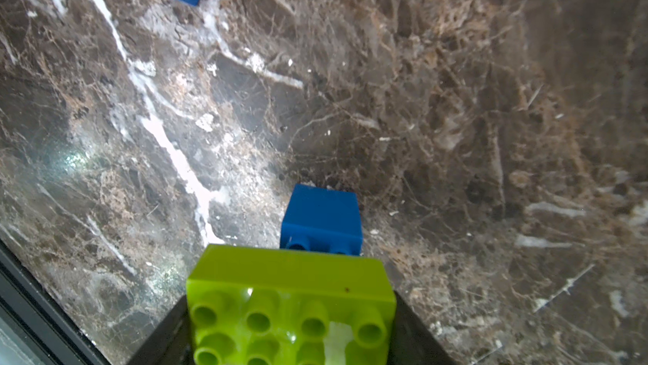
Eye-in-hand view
Which way, up or down in its own camera frame, should the end effector shift to point directly at the dark blue square brick near (322, 222)?
Up.
Distance of the lime green brick near (291, 311) from the gripper fingertips? Round it.
2 cm.
I need to center on the dark blue square brick near (322, 222). Shift left or right?
Right.
Along the direction of approach, how far does the dark blue square brick near (322, 222) lie ahead of the tips? Round it.
2 cm.
